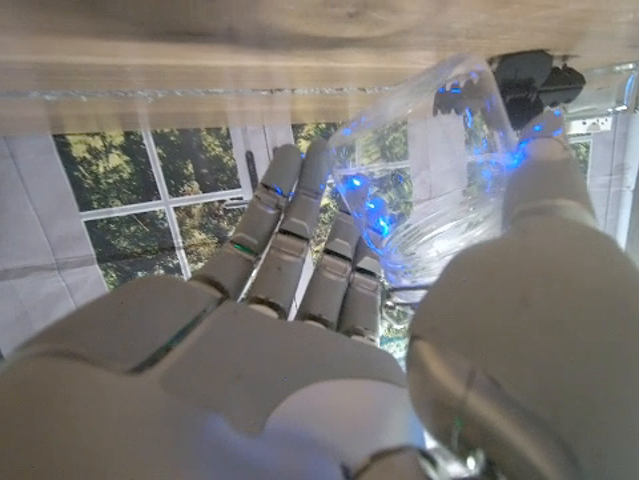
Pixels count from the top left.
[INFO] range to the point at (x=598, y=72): 25 centimetres.
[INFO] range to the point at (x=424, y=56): 20 centimetres.
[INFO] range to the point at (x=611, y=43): 19 centimetres.
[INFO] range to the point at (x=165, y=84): 23 centimetres.
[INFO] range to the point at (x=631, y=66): 23 centimetres.
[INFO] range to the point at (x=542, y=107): 21 centimetres.
